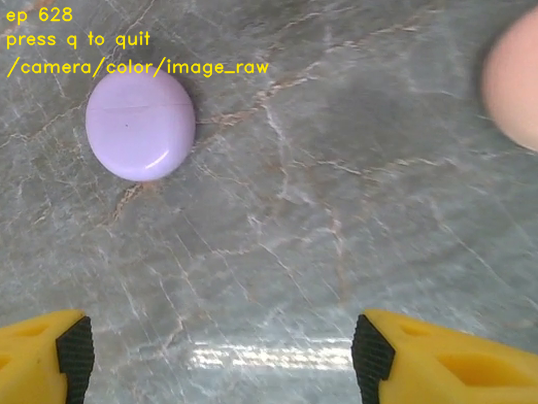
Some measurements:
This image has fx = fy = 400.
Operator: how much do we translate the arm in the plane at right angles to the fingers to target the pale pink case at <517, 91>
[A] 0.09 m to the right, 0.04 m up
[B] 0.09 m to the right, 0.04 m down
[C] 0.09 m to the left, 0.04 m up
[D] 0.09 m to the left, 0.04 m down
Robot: A
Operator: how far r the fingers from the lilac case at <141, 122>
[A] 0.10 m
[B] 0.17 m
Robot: A
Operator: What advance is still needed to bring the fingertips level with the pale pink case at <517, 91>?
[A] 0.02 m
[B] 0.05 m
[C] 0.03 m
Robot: B
